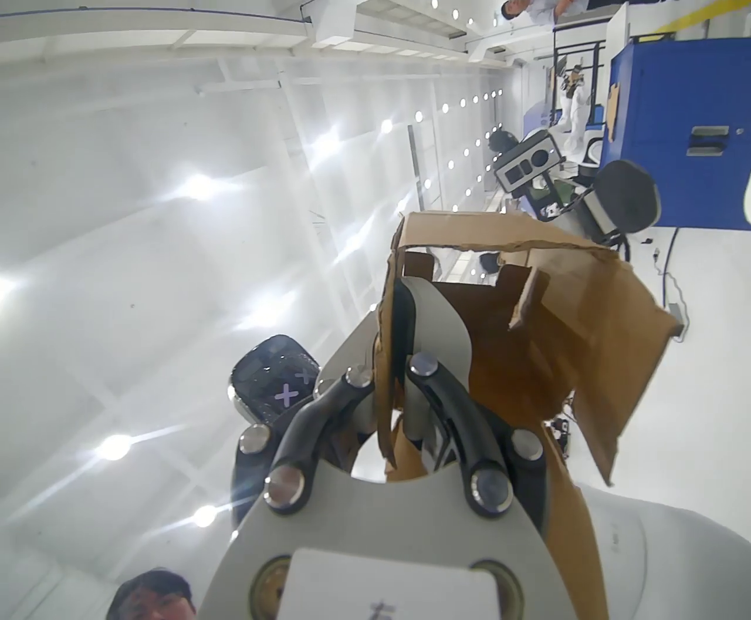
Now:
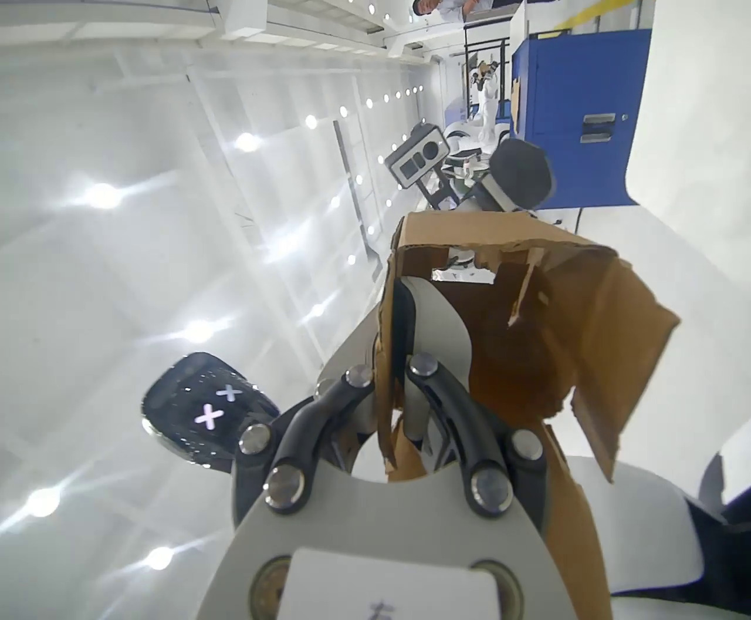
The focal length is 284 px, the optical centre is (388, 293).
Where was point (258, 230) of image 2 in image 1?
[328, 228]
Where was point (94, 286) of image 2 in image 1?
[185, 266]
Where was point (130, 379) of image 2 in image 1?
[204, 351]
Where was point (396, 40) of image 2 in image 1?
[478, 45]
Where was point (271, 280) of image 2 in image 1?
[334, 276]
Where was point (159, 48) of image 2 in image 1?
[256, 56]
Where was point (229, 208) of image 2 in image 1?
[304, 205]
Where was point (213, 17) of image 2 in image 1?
[306, 26]
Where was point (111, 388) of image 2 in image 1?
[188, 357]
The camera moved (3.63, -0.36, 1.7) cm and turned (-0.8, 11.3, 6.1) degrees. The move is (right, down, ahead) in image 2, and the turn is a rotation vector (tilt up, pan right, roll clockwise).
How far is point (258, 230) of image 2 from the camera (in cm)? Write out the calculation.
Match in image 1: (328, 228)
Lens distortion: small
With the camera's turn undone = (328, 228) rotated by (0.8, -11.3, -6.1) degrees = (258, 230)
Parallax in x = 258 - 258 = 0 px, too small to triangulate
Depth ≈ 387.4 cm
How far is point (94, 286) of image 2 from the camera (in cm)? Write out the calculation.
Match in image 1: (185, 266)
Lens distortion: too large to triangulate
Depth ≈ 246.4 cm
